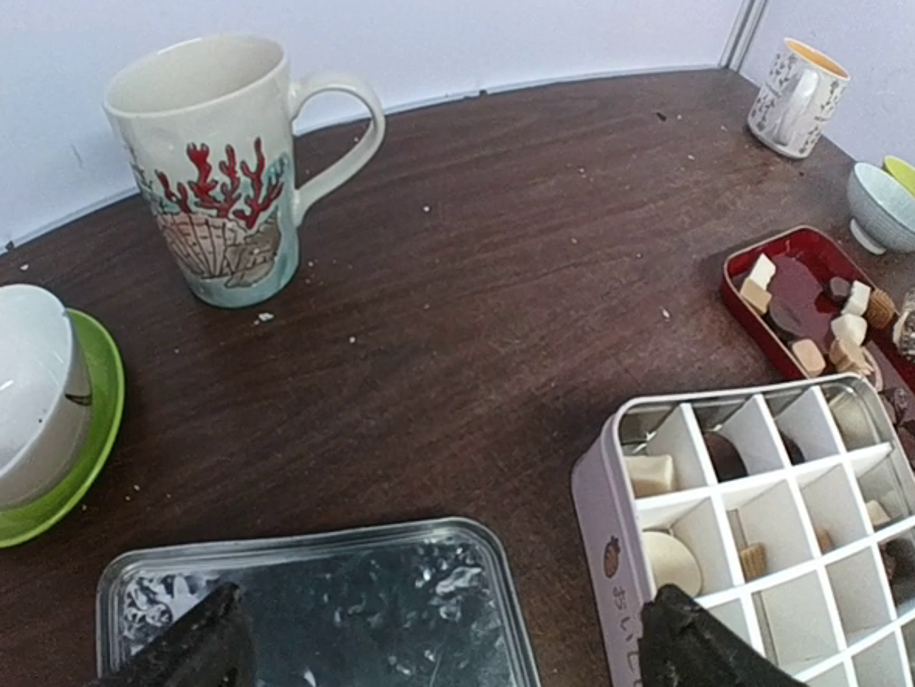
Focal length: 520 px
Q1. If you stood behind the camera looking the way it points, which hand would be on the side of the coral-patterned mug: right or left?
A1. left

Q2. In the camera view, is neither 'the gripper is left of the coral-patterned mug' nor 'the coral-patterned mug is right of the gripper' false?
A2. no

